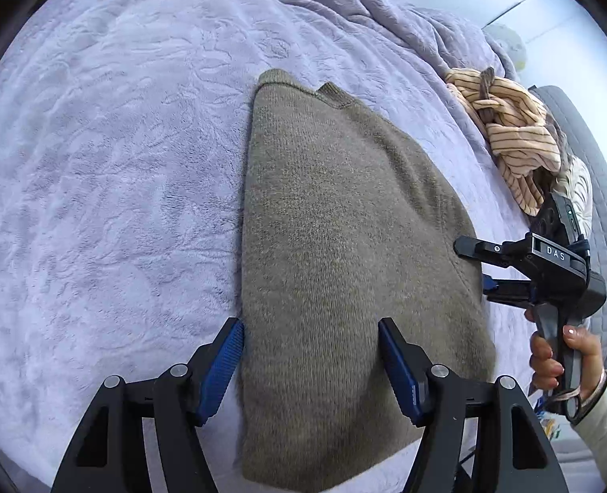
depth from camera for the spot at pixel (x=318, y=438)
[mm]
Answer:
89 mm
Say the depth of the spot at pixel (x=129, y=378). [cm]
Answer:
9.6 cm
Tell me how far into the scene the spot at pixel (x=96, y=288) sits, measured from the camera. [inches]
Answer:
4.0 in
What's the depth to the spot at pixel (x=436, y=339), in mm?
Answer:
144 mm
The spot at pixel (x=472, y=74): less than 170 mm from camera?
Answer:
no
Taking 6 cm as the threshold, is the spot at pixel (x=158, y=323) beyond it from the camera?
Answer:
yes
